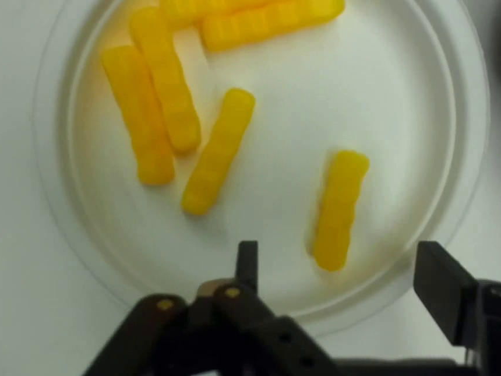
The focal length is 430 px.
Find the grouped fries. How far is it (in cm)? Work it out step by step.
Position in the image: (218, 152)
Endpoints: (192, 214), (244, 91)
Size in the image = sqrt((244 - 192)^2 + (214 - 91)^2) = 134 px
True size: about 5.3 cm
Distance = focal length * true size / size in the image = 430 * 5.3 / 134 = 17.0 cm
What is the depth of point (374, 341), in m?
0.218
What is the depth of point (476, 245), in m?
0.206
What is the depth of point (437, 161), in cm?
18.0
